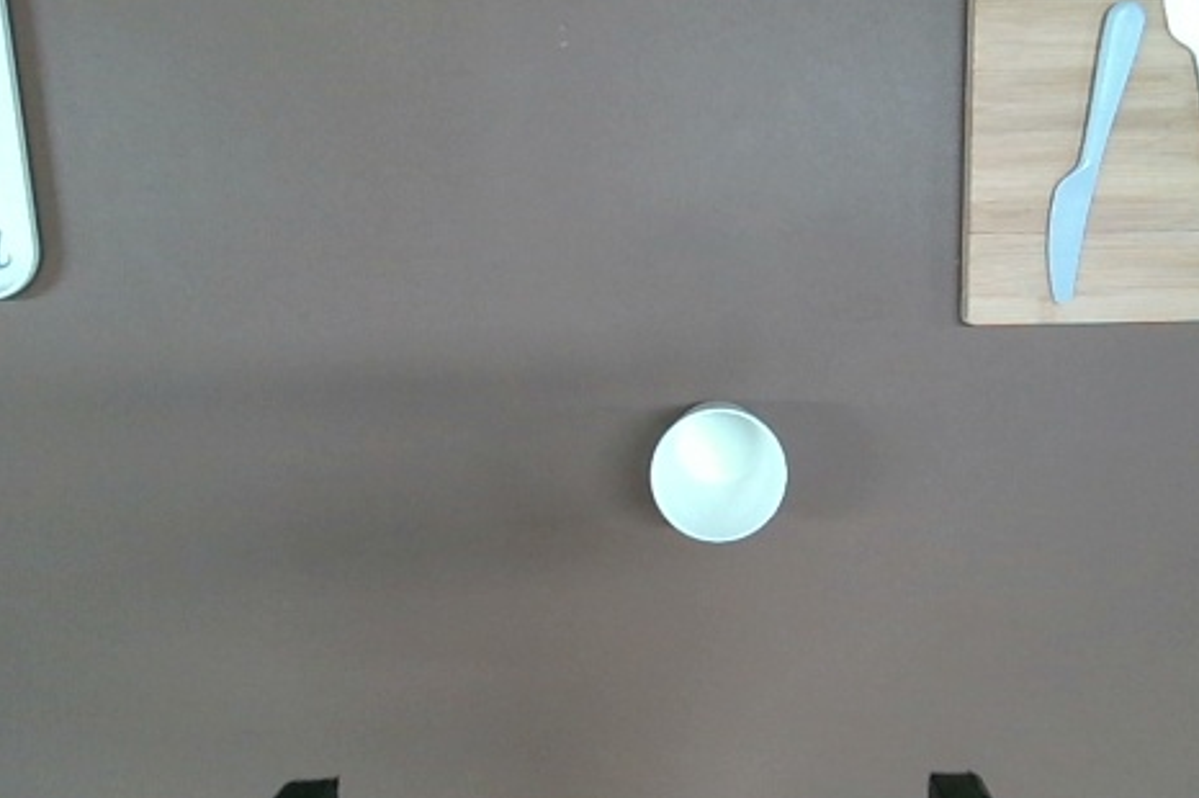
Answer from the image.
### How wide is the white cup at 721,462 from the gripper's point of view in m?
0.077

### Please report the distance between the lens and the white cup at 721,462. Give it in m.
0.595

